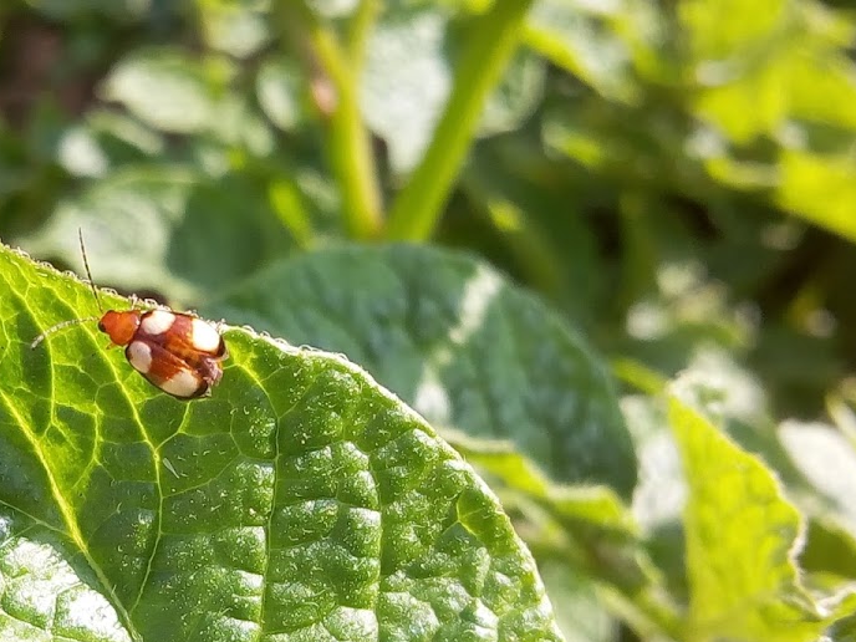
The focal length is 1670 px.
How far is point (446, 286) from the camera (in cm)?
14.1
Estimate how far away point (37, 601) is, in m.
0.100
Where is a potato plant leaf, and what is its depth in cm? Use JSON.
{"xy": [739, 540], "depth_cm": 12.8}
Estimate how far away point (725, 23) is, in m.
0.185
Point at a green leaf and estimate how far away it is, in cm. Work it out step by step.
Location: (453, 350)
Opposite edges: (274, 266), (628, 437)
Size in the image = √((628 − 274)² + (437 − 266)²) = 393 px
Actual size ≈ 3.3 cm
Depth = focal length × actual size / size in the image = 1670 × 3.3 / 393 = 14.0 cm
